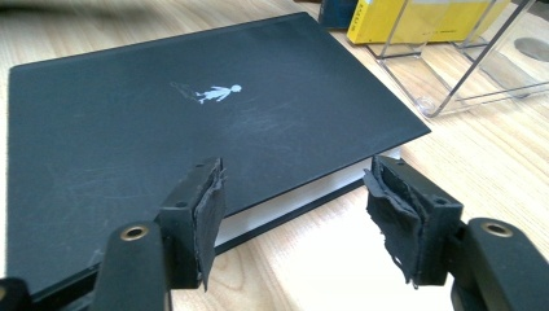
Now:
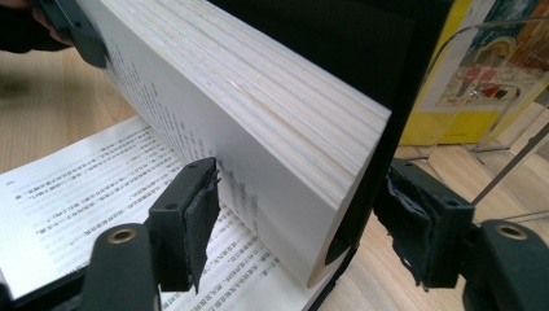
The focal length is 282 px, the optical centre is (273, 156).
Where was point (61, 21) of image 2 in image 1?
out of view
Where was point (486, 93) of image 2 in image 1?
out of view
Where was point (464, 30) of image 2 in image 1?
out of view
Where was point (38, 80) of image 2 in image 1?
out of view
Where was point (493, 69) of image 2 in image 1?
out of view
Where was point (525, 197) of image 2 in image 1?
[505, 84]
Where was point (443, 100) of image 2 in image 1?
out of view
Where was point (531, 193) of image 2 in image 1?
[510, 81]
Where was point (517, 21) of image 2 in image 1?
out of view
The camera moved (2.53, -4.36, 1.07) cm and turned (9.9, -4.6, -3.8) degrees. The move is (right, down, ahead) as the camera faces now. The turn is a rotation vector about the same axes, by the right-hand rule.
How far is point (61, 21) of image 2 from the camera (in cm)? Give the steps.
Same point in image 1: out of view, so can't triangulate
Depth ~ 16.4 cm
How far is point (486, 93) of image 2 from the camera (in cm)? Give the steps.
Same point in image 1: out of view, so can't triangulate
Depth ~ 22.8 cm
